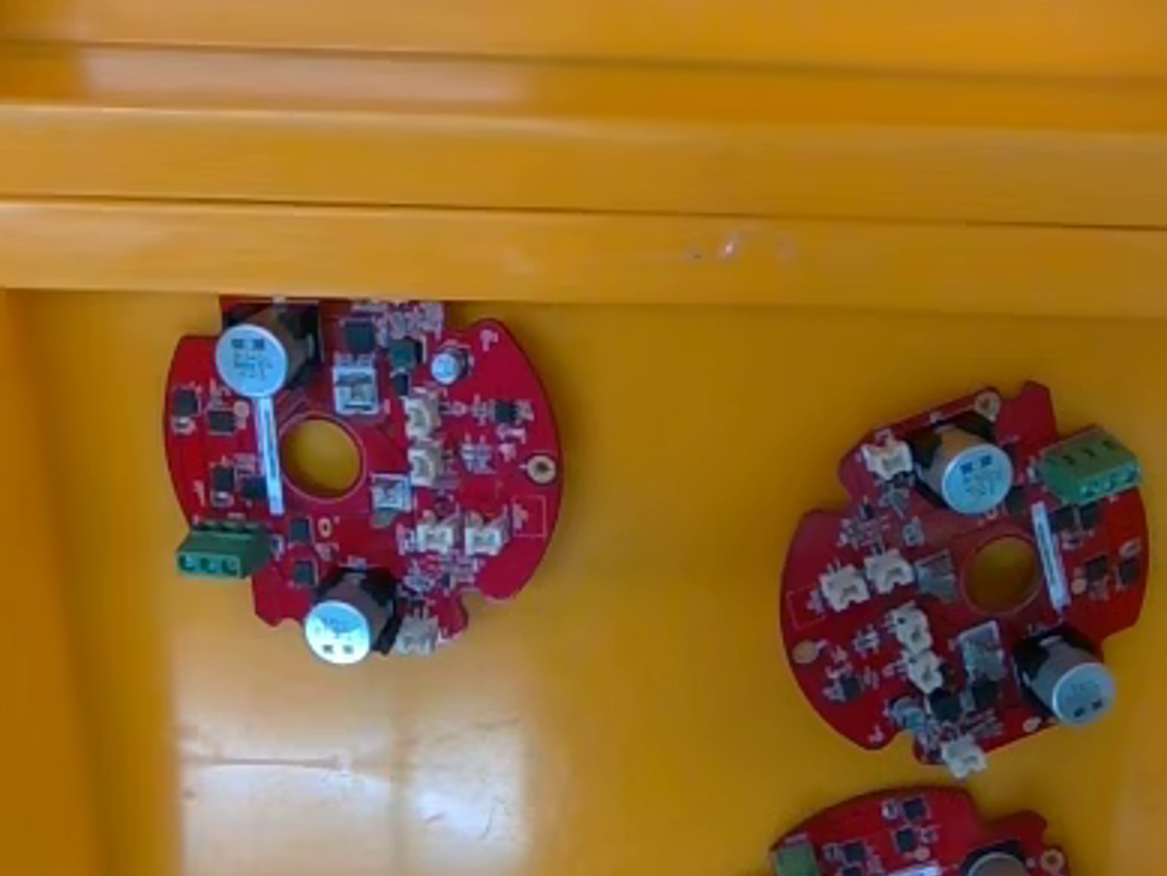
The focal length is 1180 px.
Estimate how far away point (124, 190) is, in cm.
18.7
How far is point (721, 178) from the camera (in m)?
0.19
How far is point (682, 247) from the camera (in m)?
0.19
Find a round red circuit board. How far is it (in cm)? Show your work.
Location: (883, 613)
Edges: (837, 730), (1070, 440)
Span in pixels = √((1070 - 837)² + (730 - 440)²) = 372 px
True span ≈ 8.6 cm
Depth = focal length · true span / span in pixels = 1180 · 8.6 / 372 = 27.3 cm
